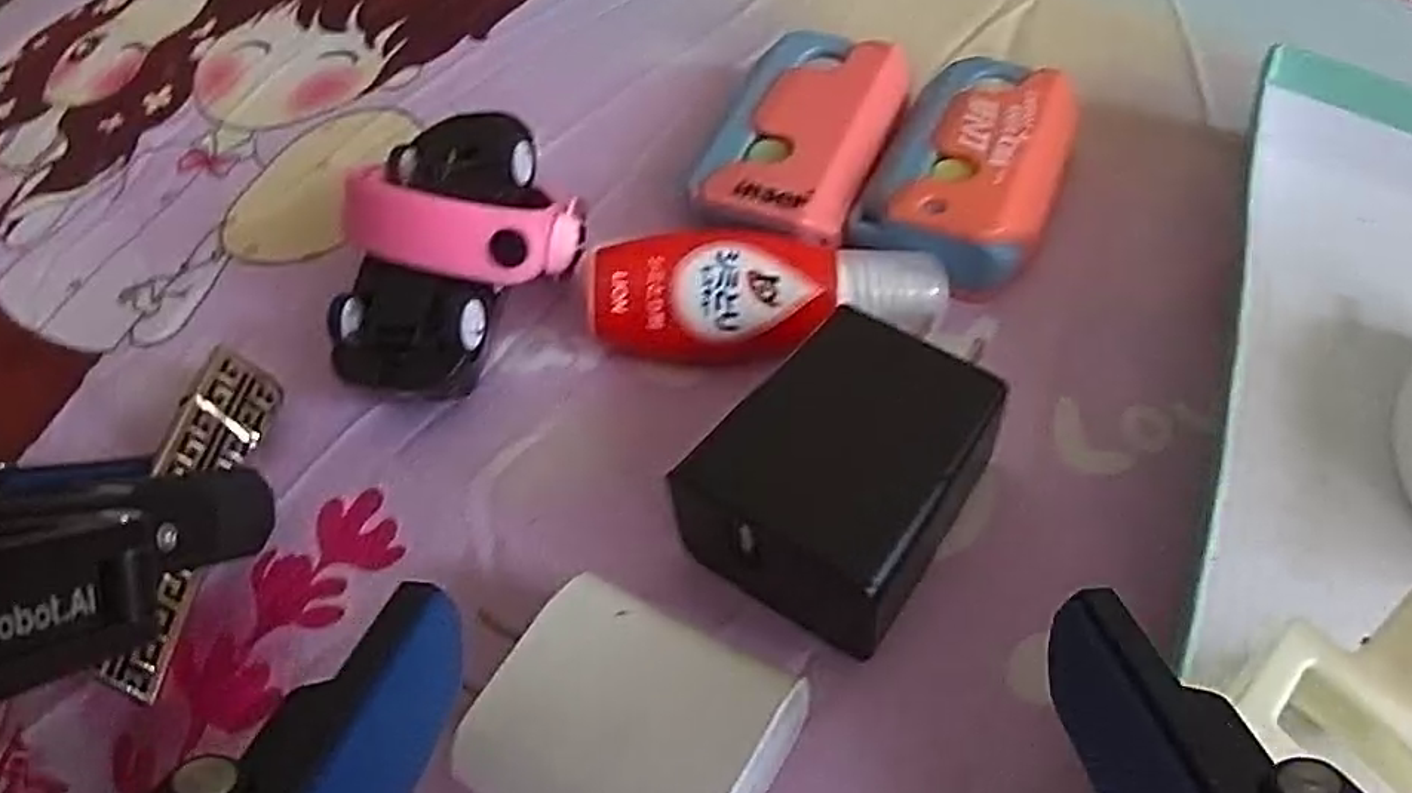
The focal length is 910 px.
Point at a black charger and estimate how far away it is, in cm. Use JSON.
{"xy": [825, 495], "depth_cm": 14.5}
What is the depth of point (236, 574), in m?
0.166
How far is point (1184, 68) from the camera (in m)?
0.247
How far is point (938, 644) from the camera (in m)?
0.153
